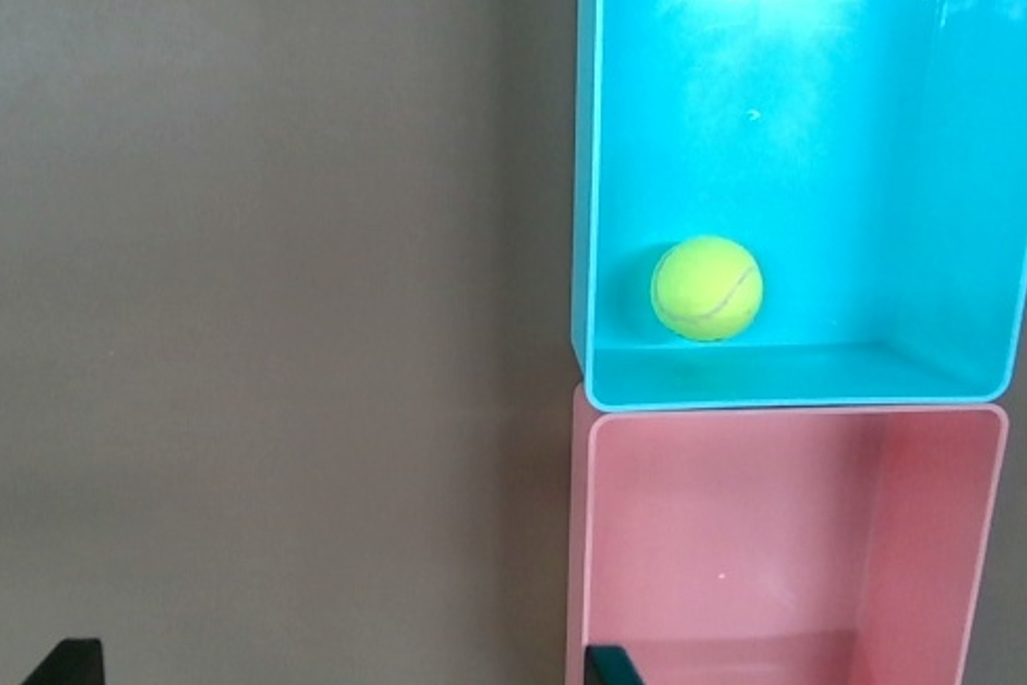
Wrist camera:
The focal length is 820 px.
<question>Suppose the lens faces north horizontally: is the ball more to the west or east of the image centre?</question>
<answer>east</answer>
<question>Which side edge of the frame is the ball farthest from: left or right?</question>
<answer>left</answer>
